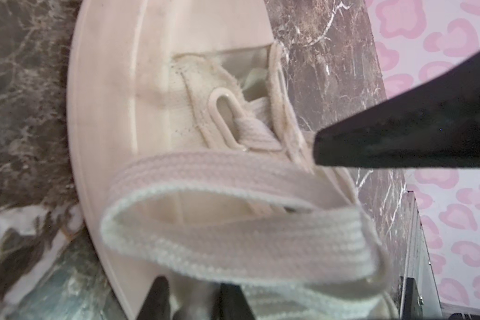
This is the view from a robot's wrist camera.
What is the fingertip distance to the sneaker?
4.1 centimetres.
